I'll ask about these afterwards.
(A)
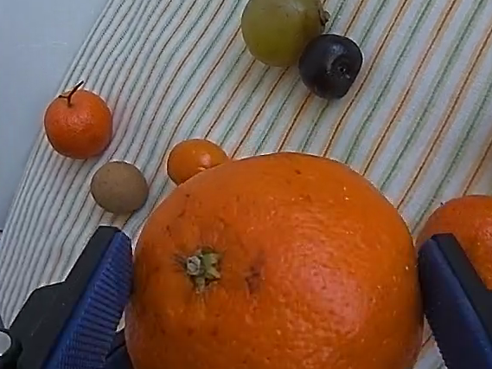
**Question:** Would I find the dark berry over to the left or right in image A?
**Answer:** right

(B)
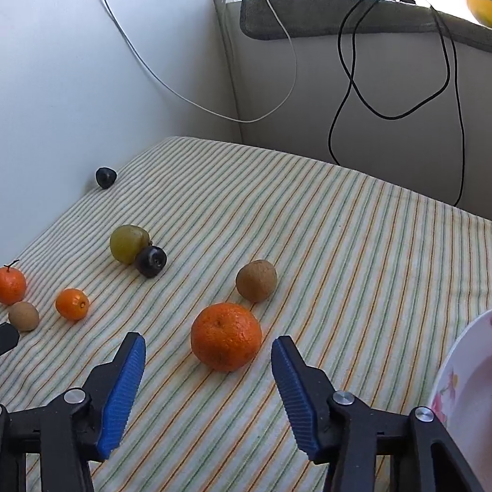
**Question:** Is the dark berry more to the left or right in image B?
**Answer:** left

